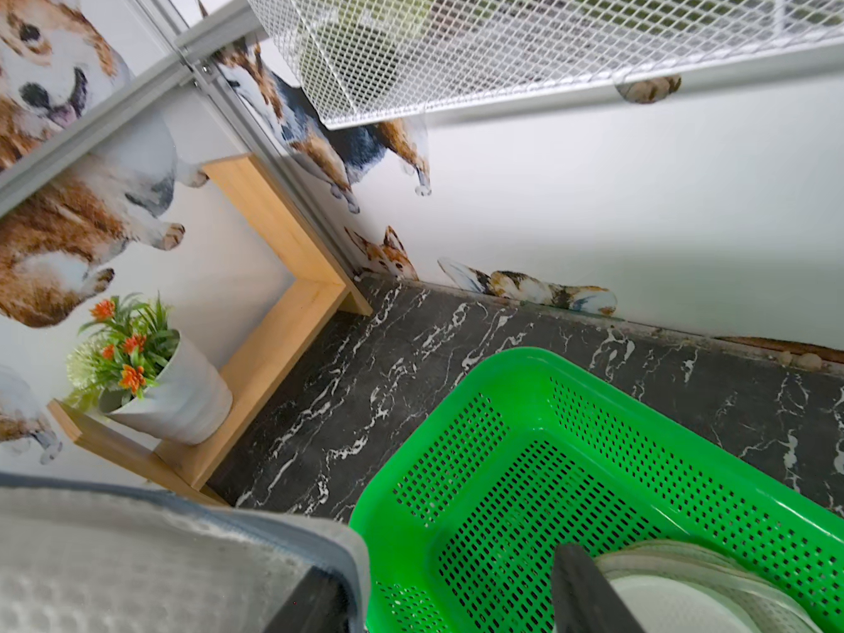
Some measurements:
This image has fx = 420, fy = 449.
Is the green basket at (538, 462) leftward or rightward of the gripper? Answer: The side of the gripper that the green basket at (538, 462) is on is the right.
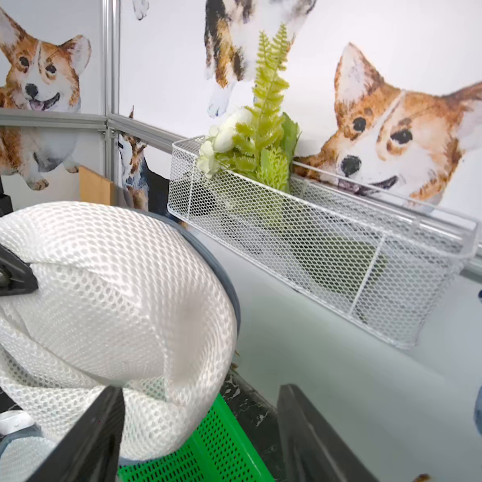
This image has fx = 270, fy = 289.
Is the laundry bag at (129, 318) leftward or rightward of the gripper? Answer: The side of the gripper that the laundry bag at (129, 318) is on is the left.
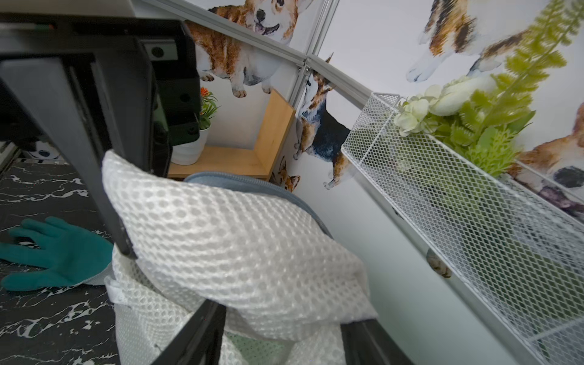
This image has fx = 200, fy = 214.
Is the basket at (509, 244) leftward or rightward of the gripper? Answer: The side of the gripper that the basket at (509, 244) is on is the right.
